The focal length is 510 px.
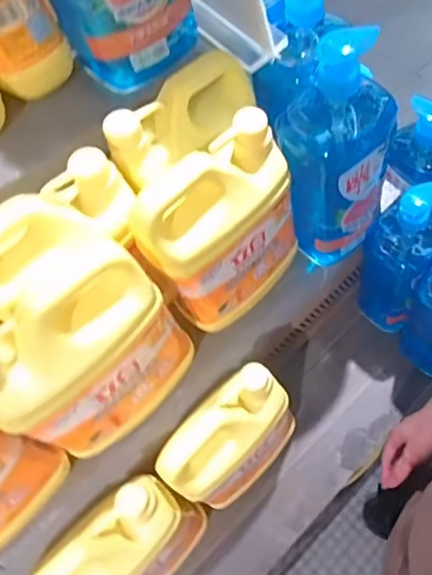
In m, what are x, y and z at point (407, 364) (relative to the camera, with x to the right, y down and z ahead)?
(0.279, 0.110, 0.706)

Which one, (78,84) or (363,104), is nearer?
(363,104)

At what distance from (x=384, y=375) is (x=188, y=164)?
456 millimetres

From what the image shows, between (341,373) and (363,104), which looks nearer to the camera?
(363,104)

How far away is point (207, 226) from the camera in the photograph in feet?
1.408

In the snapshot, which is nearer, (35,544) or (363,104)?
(363,104)

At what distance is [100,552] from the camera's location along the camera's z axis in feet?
1.659

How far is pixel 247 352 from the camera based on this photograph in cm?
60.8

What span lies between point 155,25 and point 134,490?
41.2 cm

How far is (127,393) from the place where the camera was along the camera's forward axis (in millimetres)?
480

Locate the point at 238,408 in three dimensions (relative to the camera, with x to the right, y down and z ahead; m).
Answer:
(0.030, 0.124, 0.551)

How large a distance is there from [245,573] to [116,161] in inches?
20.13

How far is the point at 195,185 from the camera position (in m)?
0.417

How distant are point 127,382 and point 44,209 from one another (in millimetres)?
156

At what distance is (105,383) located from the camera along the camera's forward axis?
1.465 ft

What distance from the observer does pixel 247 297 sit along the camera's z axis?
1.787ft

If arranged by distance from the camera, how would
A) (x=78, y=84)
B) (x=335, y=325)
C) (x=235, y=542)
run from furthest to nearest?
(x=335, y=325)
(x=235, y=542)
(x=78, y=84)

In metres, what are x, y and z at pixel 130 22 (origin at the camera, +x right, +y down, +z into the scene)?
(-0.065, -0.218, 0.430)

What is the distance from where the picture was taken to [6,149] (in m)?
0.522

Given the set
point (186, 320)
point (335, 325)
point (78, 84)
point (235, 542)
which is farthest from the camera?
point (335, 325)

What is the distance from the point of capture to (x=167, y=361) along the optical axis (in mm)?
504

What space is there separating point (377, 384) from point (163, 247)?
435mm

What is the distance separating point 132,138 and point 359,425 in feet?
1.579
